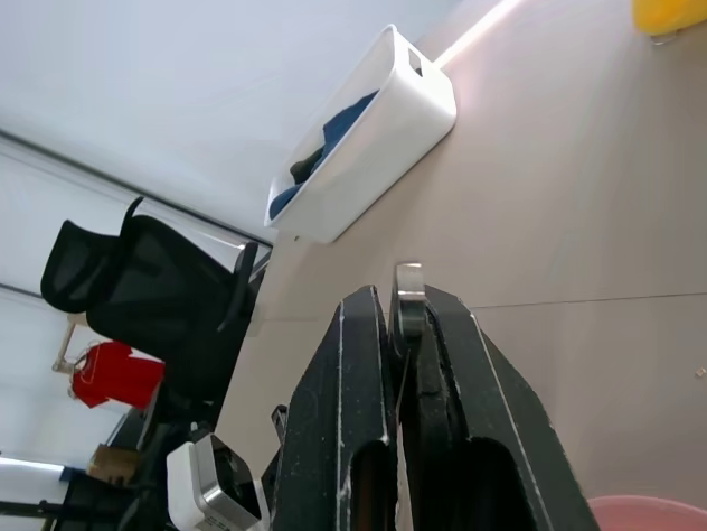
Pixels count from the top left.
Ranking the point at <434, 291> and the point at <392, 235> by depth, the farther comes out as the point at <392, 235>.
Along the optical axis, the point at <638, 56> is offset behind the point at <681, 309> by 7.6 centimeters.
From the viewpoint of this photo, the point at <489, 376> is 6.5 centimeters away.
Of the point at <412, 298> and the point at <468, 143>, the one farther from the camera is the point at <468, 143>.
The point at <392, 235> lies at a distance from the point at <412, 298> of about 37.9 centimeters.
